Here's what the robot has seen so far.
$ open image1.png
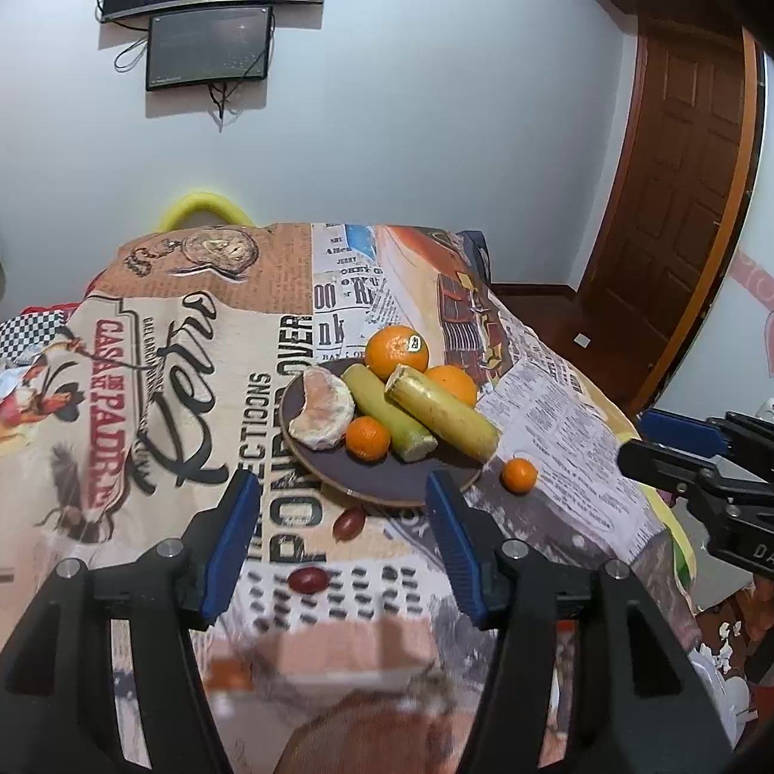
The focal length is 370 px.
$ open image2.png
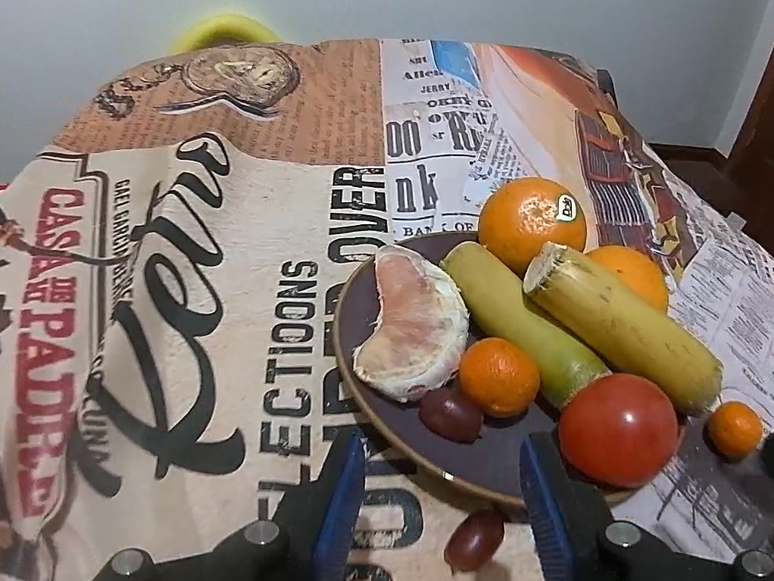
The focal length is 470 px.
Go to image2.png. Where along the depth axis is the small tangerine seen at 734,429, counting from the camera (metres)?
Roughly 0.219 m.
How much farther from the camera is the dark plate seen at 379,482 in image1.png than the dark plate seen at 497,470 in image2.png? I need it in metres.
0.097 m.
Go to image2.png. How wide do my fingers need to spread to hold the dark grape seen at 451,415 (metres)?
Roughly 0.020 m.
